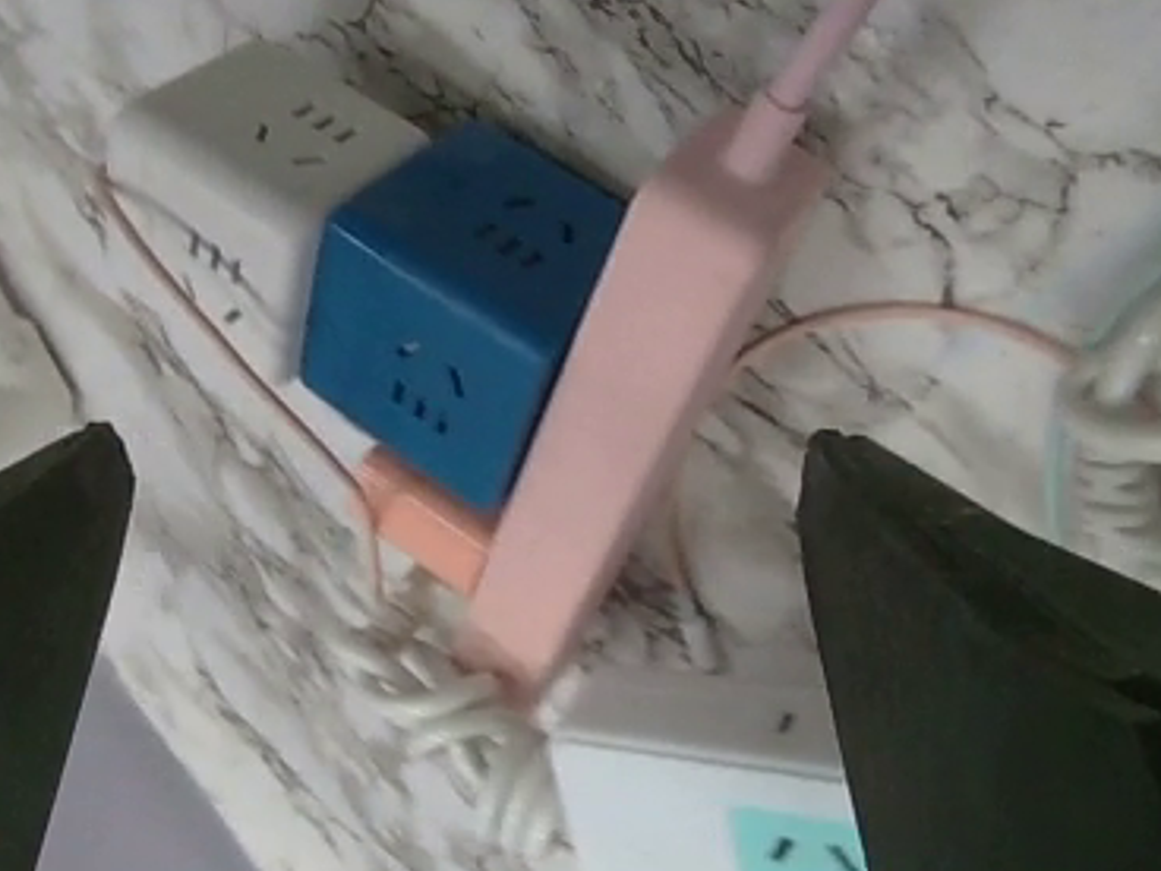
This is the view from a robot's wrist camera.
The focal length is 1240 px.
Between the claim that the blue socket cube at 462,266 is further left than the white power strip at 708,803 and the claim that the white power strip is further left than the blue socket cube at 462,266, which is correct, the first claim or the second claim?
the first claim

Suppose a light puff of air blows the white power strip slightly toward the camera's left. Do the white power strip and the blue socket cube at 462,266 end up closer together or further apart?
closer together

